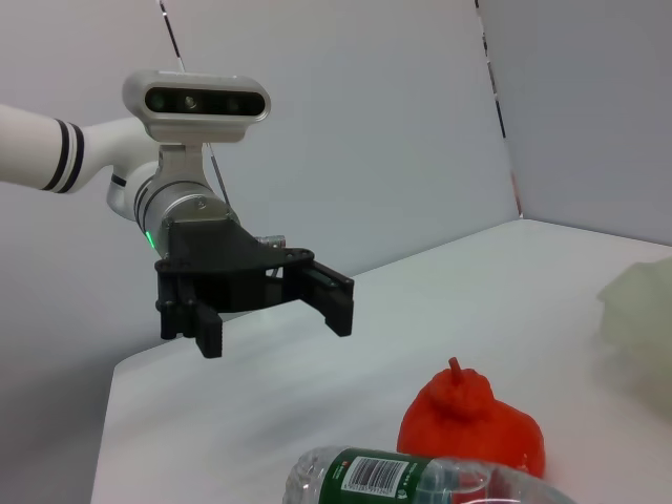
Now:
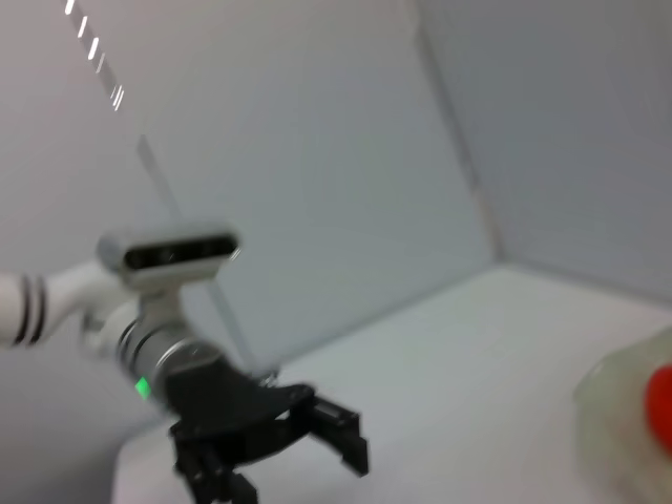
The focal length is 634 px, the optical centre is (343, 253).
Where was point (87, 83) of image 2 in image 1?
out of view
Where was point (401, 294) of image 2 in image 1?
[417, 238]
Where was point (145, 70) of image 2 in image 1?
out of view
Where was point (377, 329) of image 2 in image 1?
[390, 269]
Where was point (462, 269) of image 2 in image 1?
[480, 220]
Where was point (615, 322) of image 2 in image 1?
[639, 263]
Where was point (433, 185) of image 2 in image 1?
[459, 130]
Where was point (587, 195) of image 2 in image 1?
[622, 134]
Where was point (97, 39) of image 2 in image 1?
out of view
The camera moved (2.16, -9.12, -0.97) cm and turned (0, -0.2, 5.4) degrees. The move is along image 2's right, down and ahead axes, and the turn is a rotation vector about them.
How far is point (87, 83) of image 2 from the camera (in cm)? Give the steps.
Same point in image 1: out of view, so can't triangulate
Depth by eye ≈ 76.6 cm
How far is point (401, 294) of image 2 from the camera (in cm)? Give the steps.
Same point in image 1: (417, 238)
Lens distortion: small
Corrected for the turn = (417, 238) rotated by (0, 0.2, -5.4) degrees = (417, 231)
Parallax in y = 231 − 294 = -63 px
Pixels from centre = 231 − 253 = -22 px
Depth = (focal length × move down − pixels from centre × move ahead) / parallax = (634 × (-9.12) − (-22) × (-0.97)) / (-63) = (-5782.08 − 21.34) / (-63) = -5803.42 / (-63) = 92.1 cm
